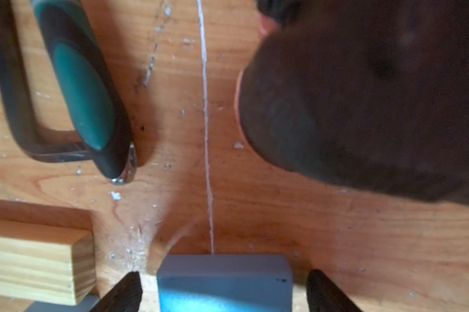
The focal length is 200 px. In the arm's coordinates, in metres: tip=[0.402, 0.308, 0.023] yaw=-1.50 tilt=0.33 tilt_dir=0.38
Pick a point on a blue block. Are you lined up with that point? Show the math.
Blue block: pixel (223, 295)
Where the gripper would land: (226, 282)
Gap right in the image ≈ 0.000 m
Gap up in the image ≈ 0.001 m
Image right, in the arm's axes = (cos(yaw), sin(yaw)) = (cos(-1.50), sin(-1.50)) = (0.071, -0.997)
Image up, in the arm's axes = (-sin(yaw), cos(yaw)) = (0.997, 0.071)
Move = gap right · image right + gap up · image up = 0.000 · (0.071, -0.997) + 0.001 · (0.997, 0.071) = (0.001, 0.000) m
New position = tip + move = (0.402, 0.308) + (0.001, 0.000) = (0.403, 0.308) m
Distance to move = √(0.001² + 0.000²) = 0.001 m
Lined up (within 0.02 m)? 0.001 < 0.02, so yes
